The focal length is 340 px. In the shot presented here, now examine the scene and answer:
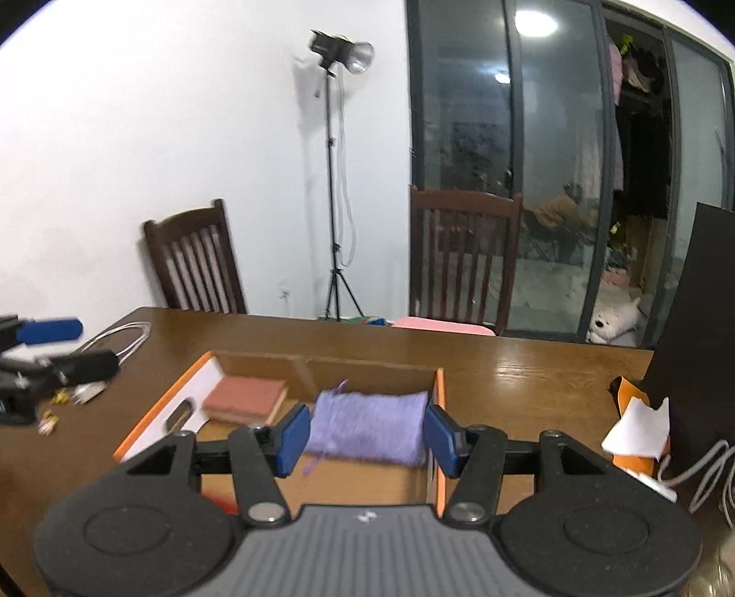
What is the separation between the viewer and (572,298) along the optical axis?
6.297ft

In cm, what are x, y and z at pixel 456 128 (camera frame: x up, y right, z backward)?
(113.7, 48.4, -162.1)

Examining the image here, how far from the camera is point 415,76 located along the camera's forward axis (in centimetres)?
147.9

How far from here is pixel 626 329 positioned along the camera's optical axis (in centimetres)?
195.5

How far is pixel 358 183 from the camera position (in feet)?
5.810

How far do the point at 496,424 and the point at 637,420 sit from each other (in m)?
0.226

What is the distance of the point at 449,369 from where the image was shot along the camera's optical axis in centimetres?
52.8

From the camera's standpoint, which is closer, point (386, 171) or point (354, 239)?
point (386, 171)

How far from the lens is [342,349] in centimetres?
59.6

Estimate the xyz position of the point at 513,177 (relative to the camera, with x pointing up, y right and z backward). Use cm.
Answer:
(84.9, 79.2, -163.0)

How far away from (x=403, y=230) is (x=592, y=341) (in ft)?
4.656

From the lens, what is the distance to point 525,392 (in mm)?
465

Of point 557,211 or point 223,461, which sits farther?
point 557,211

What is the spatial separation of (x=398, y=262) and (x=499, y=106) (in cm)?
111.0

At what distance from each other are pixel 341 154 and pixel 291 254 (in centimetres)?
61.8

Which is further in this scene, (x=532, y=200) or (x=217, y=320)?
(x=532, y=200)

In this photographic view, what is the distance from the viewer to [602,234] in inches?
63.55

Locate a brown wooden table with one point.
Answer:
(528, 381)
